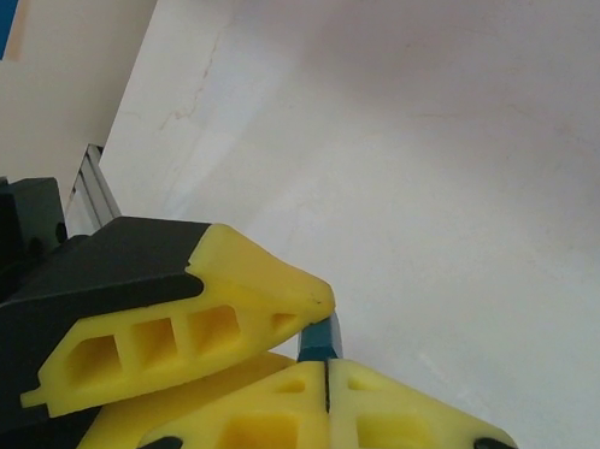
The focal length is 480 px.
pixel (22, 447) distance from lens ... 111 mm.
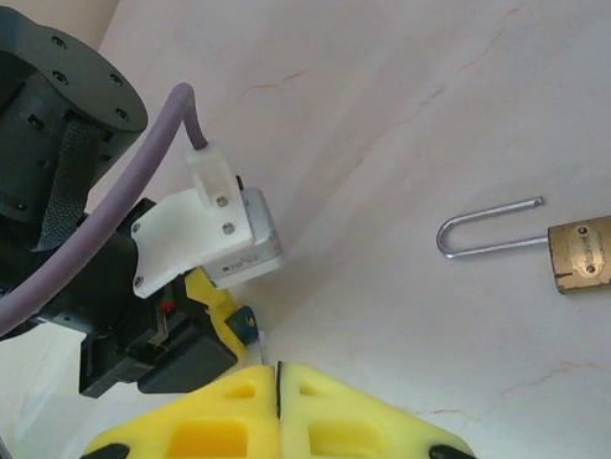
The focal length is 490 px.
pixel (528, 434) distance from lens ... 211 mm.
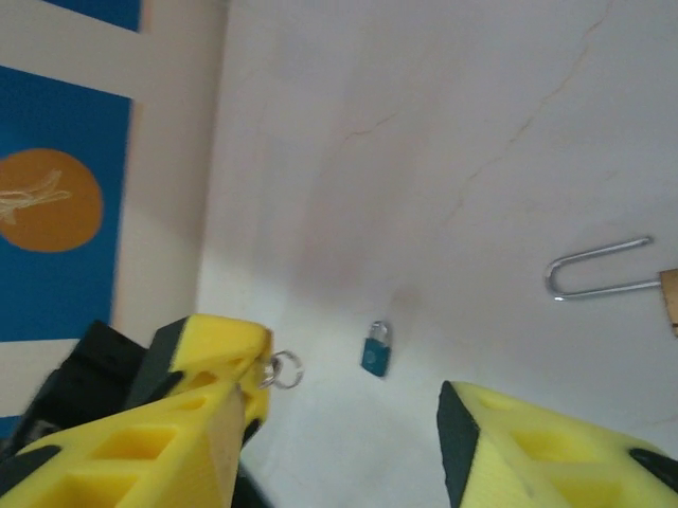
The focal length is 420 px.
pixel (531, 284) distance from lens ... 240 mm.
